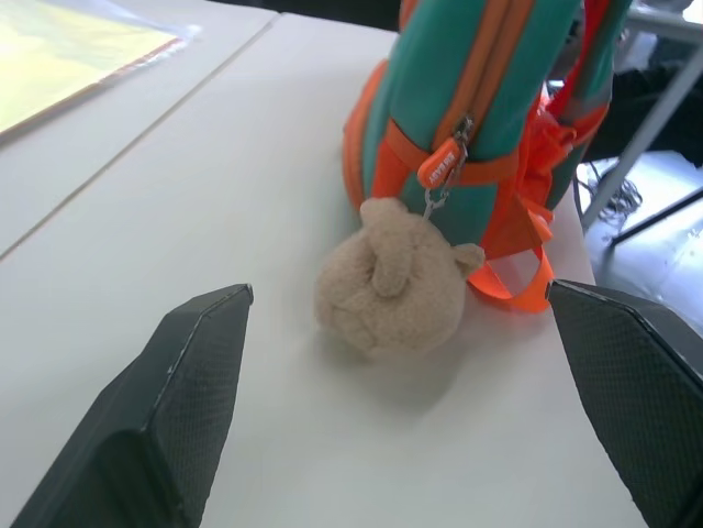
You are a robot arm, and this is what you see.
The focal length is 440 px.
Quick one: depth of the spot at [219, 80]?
42.1 cm
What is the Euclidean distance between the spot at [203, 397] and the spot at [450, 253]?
14.3 cm
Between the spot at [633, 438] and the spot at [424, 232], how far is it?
12.6 cm
